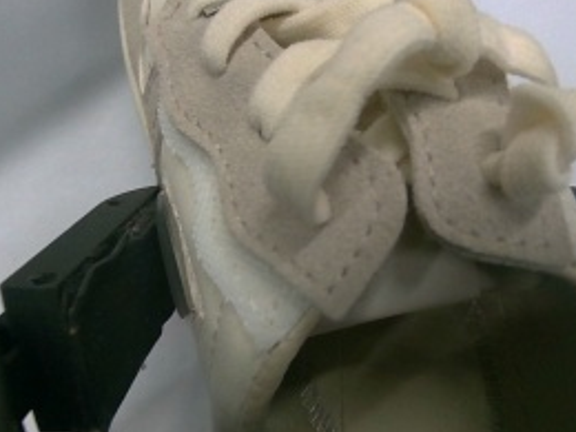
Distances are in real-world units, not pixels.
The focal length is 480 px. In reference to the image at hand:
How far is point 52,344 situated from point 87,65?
86 millimetres

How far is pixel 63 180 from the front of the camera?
0.129 m

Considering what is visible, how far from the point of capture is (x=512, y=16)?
126 millimetres

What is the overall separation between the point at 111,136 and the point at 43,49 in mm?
29

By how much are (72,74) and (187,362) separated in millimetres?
80

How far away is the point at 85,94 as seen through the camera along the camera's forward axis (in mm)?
130

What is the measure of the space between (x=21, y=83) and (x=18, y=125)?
0.036 ft

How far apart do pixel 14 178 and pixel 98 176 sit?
0.021 m

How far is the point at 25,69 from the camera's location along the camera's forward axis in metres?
0.131

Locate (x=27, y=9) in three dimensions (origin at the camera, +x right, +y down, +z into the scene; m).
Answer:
(-0.067, -0.053, 0.131)

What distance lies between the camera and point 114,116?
12.9 cm

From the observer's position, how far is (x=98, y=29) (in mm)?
130

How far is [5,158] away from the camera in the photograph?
0.130 meters

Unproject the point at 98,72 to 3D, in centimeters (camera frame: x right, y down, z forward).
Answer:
(-4.9, -3.7, 13.0)

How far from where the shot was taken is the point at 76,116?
0.129 m

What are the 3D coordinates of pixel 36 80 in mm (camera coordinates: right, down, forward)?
(-64, -35, 130)

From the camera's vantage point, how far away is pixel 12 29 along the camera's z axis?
0.430 ft
